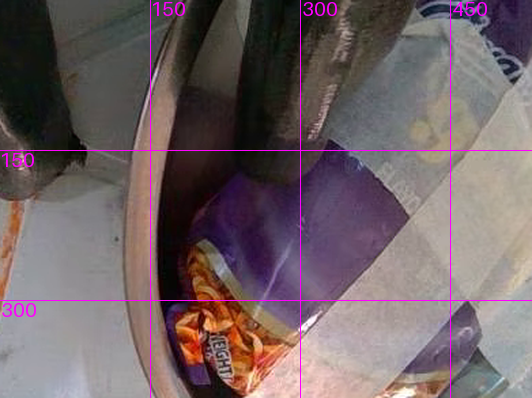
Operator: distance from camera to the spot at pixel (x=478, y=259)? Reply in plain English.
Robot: The depth of the spot at pixel (x=478, y=259) is 12.8 cm.
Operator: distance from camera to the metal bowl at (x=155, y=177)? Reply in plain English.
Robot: The camera depth at the metal bowl at (x=155, y=177) is 9.0 cm.
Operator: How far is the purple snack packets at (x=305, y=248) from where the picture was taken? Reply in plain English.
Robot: In this image, the depth of the purple snack packets at (x=305, y=248) is roughly 10.3 cm.
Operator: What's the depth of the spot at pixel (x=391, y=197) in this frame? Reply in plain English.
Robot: From the viewpoint of this photo, the spot at pixel (x=391, y=197) is 10.9 cm away.
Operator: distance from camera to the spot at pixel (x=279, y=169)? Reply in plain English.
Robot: Looking through the camera, the spot at pixel (x=279, y=169) is about 8.9 cm away.
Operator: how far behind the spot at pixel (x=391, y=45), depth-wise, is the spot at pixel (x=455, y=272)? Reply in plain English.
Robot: Behind the spot at pixel (x=391, y=45), at a greater camera distance, sits the spot at pixel (x=455, y=272), by 5.7 cm.
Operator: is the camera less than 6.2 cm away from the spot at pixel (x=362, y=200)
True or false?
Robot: false
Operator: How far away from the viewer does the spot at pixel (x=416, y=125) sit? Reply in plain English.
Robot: The camera's distance to the spot at pixel (x=416, y=125) comes out to 10.8 cm.
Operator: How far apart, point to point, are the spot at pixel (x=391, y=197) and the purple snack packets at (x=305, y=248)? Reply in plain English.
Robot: As the crow flies, the spot at pixel (x=391, y=197) to the purple snack packets at (x=305, y=248) is 2.0 cm.
